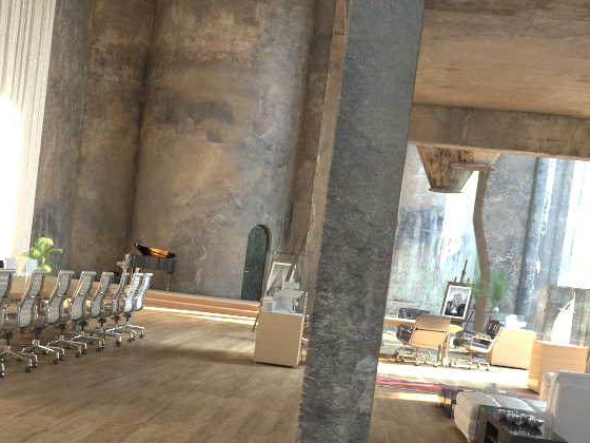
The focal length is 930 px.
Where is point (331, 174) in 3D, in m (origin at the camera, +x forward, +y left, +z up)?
(5.84, -0.22, 0.28)

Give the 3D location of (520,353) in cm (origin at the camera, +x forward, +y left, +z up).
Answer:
(1762, -419, -248)

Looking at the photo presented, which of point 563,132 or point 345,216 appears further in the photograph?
point 563,132

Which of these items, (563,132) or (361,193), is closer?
(361,193)

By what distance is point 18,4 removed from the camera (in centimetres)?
2138

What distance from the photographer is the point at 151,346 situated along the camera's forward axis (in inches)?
516

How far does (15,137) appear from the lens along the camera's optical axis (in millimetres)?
21830

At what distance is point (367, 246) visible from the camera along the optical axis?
5.80 metres

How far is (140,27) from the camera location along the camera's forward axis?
28961 mm

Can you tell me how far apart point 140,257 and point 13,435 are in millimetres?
19920

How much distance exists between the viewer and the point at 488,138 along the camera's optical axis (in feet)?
44.2

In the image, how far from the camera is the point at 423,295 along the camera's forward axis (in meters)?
26.9

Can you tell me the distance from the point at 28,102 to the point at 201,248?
6922 millimetres

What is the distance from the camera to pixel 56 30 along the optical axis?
24.7 m

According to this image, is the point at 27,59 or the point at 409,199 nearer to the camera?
the point at 27,59

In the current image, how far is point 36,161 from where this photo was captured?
23.5 metres

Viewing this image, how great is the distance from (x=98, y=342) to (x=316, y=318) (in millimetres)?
6398

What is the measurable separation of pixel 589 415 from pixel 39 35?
18381mm

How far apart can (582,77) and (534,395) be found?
4.46 m

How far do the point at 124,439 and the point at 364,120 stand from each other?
266cm

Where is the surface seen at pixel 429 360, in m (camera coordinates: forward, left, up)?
(17.14, -2.45, -2.55)

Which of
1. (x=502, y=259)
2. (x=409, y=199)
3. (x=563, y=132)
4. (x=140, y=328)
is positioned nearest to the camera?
(x=563, y=132)

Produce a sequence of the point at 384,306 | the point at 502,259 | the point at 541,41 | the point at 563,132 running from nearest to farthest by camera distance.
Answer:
1. the point at 384,306
2. the point at 541,41
3. the point at 563,132
4. the point at 502,259
